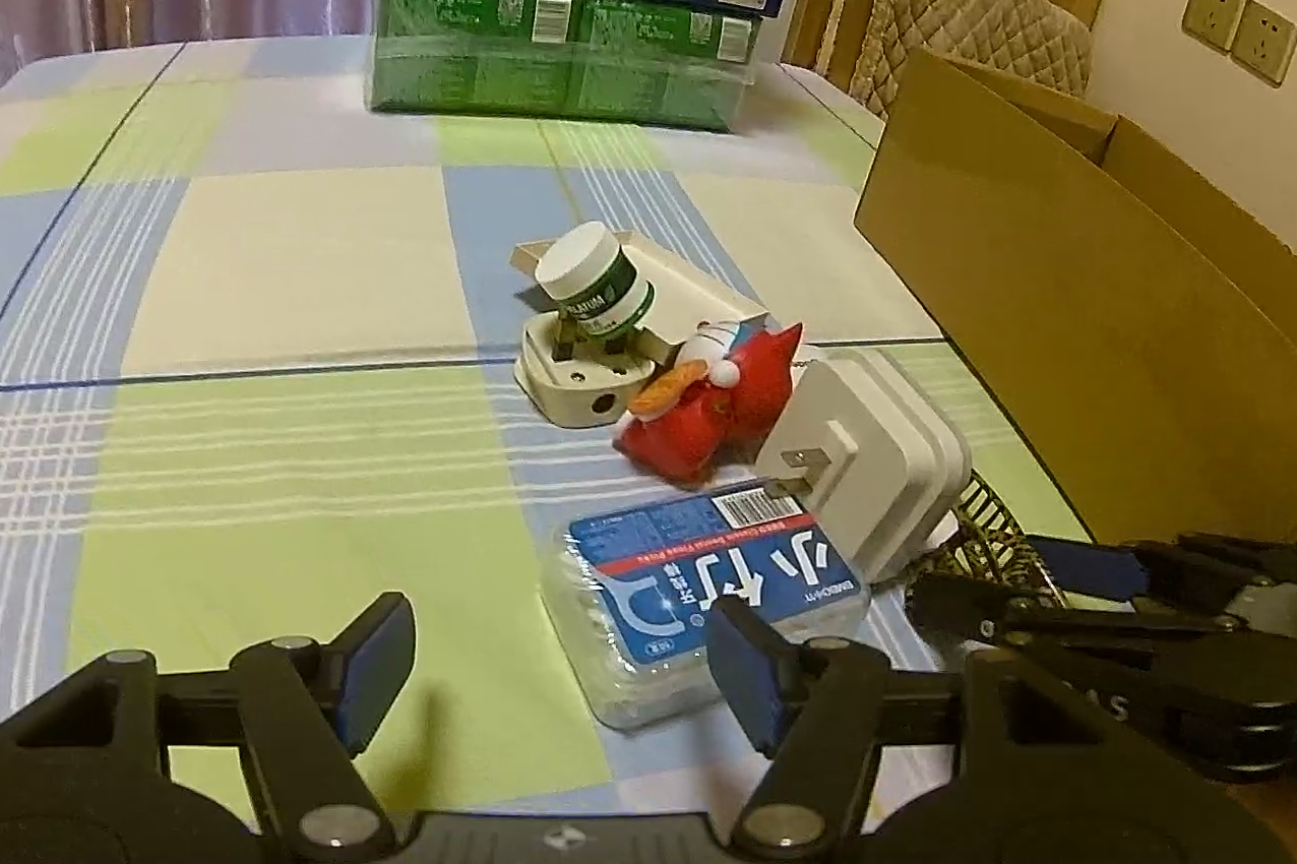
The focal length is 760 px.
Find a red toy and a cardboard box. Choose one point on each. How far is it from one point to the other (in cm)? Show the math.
Red toy: at (674, 427), depth ≈ 25.2 cm
Cardboard box: at (1182, 372), depth ≈ 22.3 cm
Offset in the image plane ≈ 20.5 cm
Depth offset = 25.2 − 22.3 = 2.9 cm
Total distance = √(offset in the image plane² + depth offset²) = √(20.5² + 2.9²) = 20.7 cm
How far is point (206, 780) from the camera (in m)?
0.159
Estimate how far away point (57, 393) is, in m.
0.249
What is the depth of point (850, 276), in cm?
40.5
